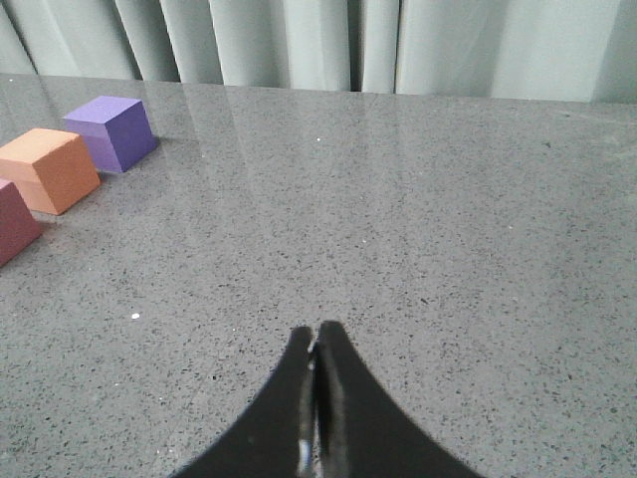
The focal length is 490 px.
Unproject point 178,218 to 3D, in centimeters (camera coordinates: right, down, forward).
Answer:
(-12.8, -0.8, 45.9)

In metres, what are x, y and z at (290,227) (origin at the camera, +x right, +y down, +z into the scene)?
(-0.022, 0.000, 0.434)

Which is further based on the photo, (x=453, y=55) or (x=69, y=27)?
(x=69, y=27)

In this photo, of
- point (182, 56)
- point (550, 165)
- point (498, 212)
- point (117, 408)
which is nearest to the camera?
point (117, 408)

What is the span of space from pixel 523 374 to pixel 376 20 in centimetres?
45.0

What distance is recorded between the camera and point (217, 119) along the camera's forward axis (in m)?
0.62

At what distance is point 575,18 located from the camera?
0.53 meters

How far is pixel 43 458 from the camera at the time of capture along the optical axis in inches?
11.18

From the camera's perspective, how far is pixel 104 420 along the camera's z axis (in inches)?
11.79

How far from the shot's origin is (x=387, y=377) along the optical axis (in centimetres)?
30.5

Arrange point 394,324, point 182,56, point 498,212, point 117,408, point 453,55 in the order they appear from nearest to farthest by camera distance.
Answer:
point 117,408, point 394,324, point 498,212, point 453,55, point 182,56

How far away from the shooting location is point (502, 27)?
57.8 centimetres

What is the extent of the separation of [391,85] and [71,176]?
0.40 meters

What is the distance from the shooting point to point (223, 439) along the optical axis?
2.78 inches

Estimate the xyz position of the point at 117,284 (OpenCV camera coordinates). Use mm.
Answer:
(-158, 45, 395)

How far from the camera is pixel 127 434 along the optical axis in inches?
11.46

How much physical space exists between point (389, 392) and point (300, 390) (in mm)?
230

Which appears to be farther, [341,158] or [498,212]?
[341,158]

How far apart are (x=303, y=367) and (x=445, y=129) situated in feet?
1.63

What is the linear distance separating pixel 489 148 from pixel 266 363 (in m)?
0.33

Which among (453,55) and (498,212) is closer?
(498,212)

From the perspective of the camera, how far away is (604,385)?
288 millimetres

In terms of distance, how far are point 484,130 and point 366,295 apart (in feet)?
0.91
